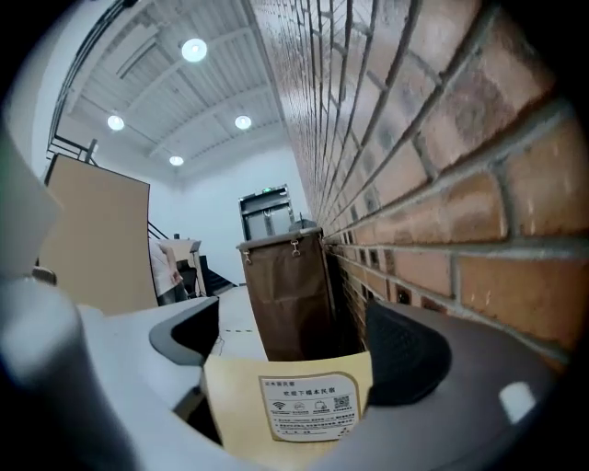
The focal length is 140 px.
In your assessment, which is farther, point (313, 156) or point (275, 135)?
point (275, 135)

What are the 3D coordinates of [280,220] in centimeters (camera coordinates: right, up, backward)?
(-43.2, 41.5, -451.9)

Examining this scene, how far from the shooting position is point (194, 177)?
4885 mm

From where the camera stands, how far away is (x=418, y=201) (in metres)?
0.125

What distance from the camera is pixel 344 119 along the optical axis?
0.775ft

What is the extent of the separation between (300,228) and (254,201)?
315.7cm

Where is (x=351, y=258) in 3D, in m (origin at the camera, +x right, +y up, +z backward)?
(0.220, -0.099, -0.502)

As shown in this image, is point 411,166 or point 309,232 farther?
point 309,232

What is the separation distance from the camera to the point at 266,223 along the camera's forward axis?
456.9 cm

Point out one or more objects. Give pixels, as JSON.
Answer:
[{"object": "card stand", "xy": [308, 405]}]

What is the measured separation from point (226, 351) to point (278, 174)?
15.513 ft

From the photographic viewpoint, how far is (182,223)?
4.819m

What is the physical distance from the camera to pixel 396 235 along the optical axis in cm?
18.7

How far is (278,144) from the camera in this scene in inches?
180.03

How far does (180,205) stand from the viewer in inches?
190.75

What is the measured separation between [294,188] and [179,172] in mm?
5324

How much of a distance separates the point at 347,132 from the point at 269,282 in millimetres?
586

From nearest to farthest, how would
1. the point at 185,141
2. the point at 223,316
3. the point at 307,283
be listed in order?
the point at 307,283 < the point at 223,316 < the point at 185,141
